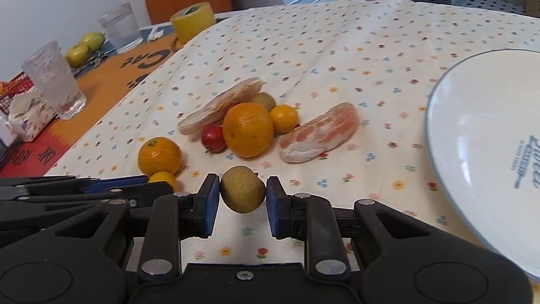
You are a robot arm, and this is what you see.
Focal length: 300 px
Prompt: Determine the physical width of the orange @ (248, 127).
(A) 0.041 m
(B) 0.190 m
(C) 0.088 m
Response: A

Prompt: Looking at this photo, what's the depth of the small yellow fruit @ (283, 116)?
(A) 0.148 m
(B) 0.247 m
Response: B

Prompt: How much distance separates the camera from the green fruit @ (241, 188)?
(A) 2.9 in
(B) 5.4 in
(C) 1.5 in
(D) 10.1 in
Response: B

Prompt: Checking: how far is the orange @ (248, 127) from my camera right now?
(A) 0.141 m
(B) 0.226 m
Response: B

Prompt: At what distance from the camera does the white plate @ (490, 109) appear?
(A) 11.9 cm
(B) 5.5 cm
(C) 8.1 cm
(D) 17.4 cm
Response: D

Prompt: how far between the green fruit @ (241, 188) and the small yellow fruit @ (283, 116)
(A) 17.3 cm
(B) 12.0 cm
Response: B

